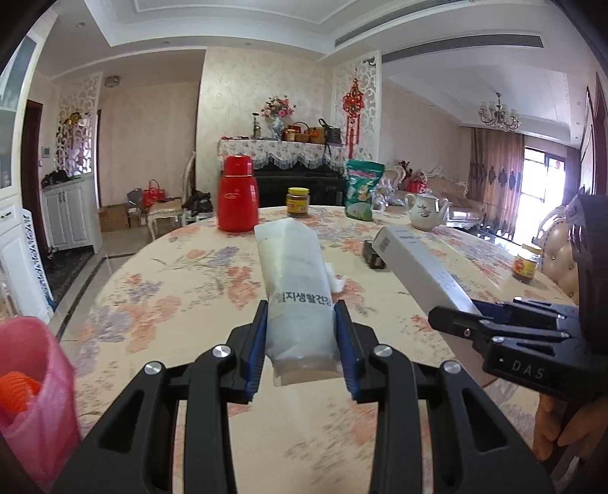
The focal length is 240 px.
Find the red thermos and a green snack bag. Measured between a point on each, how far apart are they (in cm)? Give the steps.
Red thermos: pixel (238, 198), depth ≈ 67.1 cm
Green snack bag: pixel (361, 190), depth ≈ 89.8 cm
Gap in the image plane ≈ 43.6 cm
Depth gap = 89.8 - 67.1 = 22.7 cm
Distance = sqrt(gap in the image plane^2 + depth gap^2) = sqrt(43.6^2 + 22.7^2) = 49.2 cm
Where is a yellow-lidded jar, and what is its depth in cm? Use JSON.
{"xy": [298, 201], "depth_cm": 88.9}
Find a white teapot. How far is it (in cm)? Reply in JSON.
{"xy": [426, 211], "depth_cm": 83.2}
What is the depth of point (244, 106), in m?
2.38
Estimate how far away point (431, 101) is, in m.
3.31
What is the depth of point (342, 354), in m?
0.10
